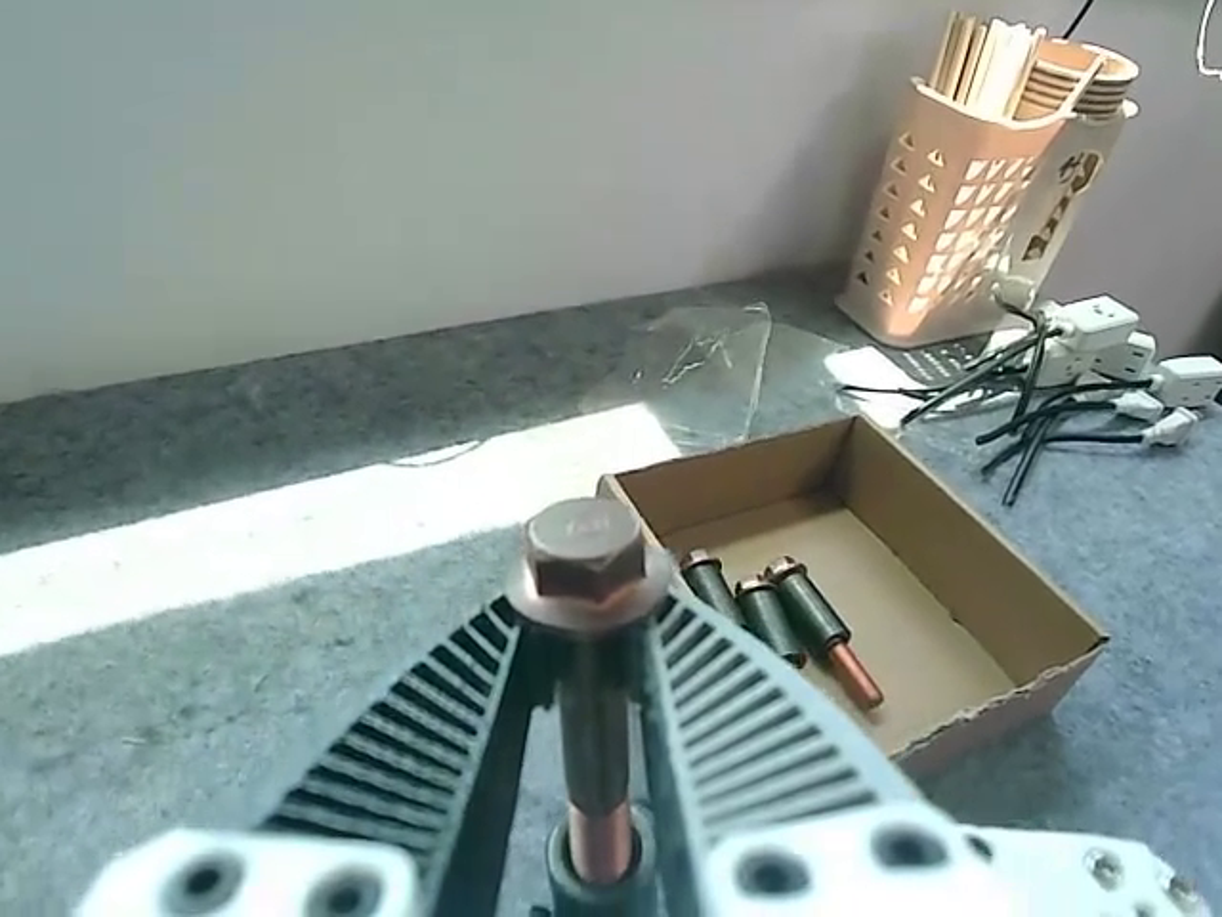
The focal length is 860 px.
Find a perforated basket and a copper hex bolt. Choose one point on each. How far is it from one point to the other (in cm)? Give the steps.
Perforated basket: pixel (957, 170), depth: about 51.7 cm
Copper hex bolt: pixel (812, 616), depth: about 37.1 cm
Difference in the image plane: about 26.8 cm
Depth difference = 51.7 - 37.1 = 14.6 cm
Distance = sqrt(difference in the image plane^2 + depth difference^2) = sqrt(26.8^2 + 14.6^2) = 30.5 cm
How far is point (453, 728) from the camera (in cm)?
9.3
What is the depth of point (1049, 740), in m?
0.362
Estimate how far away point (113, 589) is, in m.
0.356
